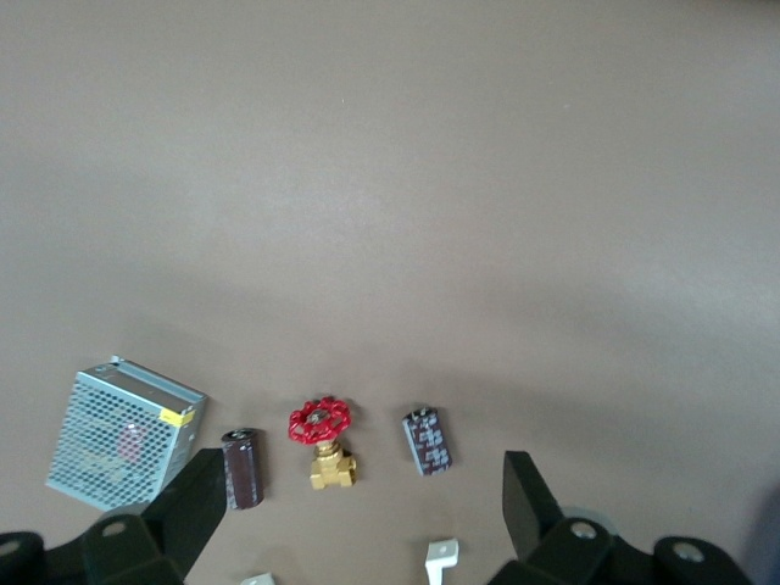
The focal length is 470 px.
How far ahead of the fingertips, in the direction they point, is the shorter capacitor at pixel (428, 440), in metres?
0.204 m
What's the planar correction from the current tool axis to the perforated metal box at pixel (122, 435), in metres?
0.218 m left, 0.074 m down
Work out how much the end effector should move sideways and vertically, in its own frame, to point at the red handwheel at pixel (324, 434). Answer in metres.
0.043 m left, 0.060 m down
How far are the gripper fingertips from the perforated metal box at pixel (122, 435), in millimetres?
321 mm
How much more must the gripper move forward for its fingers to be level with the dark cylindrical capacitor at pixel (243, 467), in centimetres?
22.7 cm
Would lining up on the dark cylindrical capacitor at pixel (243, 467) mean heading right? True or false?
false
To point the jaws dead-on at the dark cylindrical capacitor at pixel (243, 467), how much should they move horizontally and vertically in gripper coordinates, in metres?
0.118 m left, 0.102 m down
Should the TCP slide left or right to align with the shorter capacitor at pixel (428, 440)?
right
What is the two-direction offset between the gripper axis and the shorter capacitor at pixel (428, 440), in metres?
0.037 m right, 0.069 m down
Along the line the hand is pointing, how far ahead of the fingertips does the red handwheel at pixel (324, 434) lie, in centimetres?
19.4 cm
